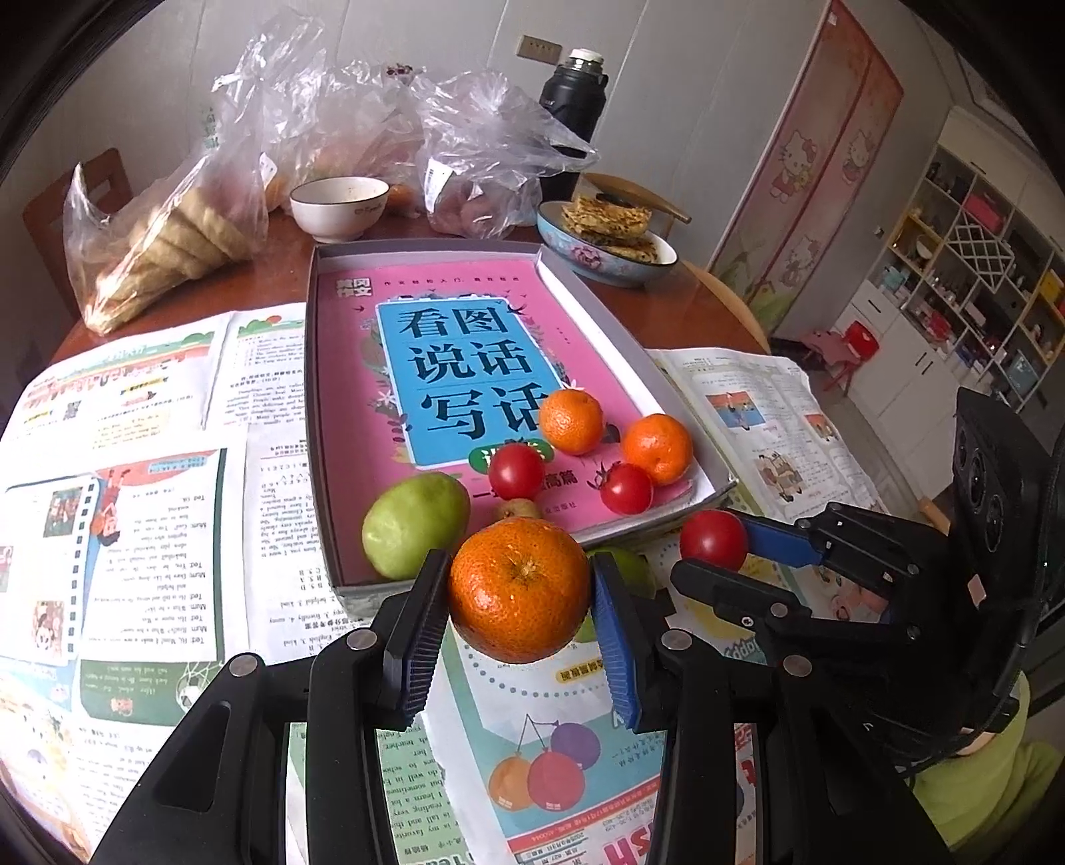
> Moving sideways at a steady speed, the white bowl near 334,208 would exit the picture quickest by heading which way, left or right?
Left
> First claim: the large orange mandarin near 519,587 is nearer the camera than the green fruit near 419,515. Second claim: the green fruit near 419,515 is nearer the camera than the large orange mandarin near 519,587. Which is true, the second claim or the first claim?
The first claim
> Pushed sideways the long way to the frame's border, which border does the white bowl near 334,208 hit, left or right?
Right
